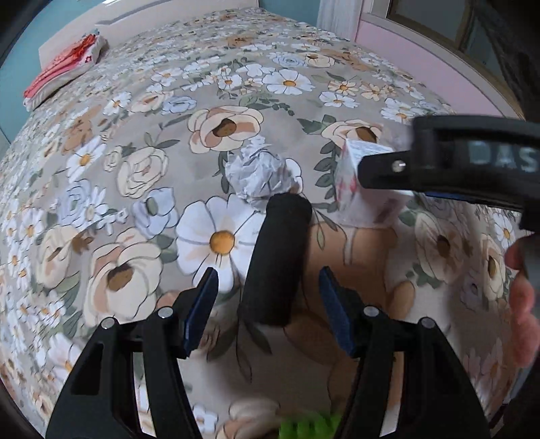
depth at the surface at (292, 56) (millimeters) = 337
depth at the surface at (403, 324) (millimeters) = 67
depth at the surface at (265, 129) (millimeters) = 209
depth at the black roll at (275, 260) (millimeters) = 120
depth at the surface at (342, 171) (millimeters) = 156
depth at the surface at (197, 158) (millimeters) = 187
